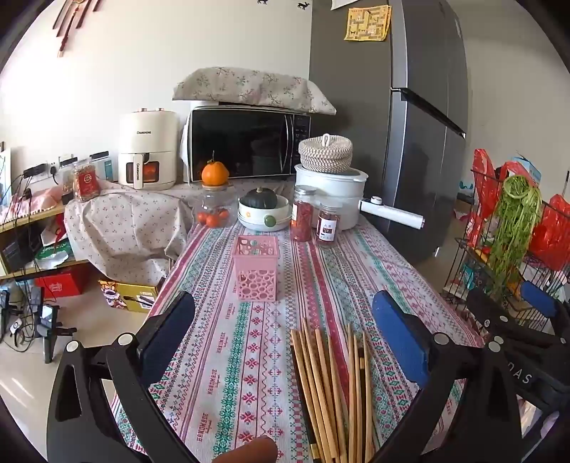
The point at 462,316 is how far from the camera?
38.7 cm.
Tell me the distance from the viewpoint to the point at 226,206.
71.0 cm.
Would you say the point at 165,395 sits under 40 cm away from the camera? Return a boolean.
True
what depth is the point at 314,72 at
96.4 cm.
Work out whether the point at 423,289 or the point at 311,217 is the more distant one.
The point at 311,217.
